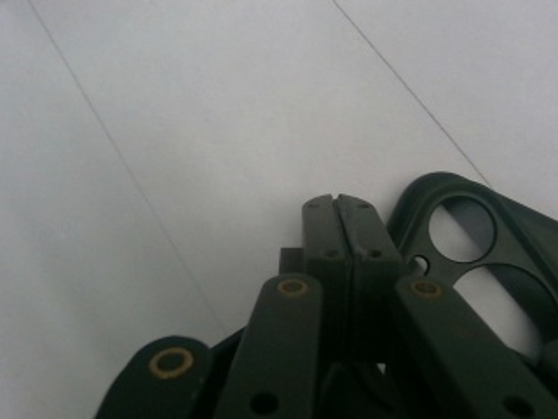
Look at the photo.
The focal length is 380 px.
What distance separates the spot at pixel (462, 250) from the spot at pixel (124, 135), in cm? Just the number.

11.2

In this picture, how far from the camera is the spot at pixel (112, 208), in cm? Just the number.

12.6

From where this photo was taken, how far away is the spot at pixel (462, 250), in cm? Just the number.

9.7

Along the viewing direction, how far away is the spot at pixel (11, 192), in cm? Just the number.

13.1

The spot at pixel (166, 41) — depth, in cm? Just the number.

13.8

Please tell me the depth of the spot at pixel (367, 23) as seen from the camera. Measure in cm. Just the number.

13.0

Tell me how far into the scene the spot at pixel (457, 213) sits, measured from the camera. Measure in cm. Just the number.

10.6

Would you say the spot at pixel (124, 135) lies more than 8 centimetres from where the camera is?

yes

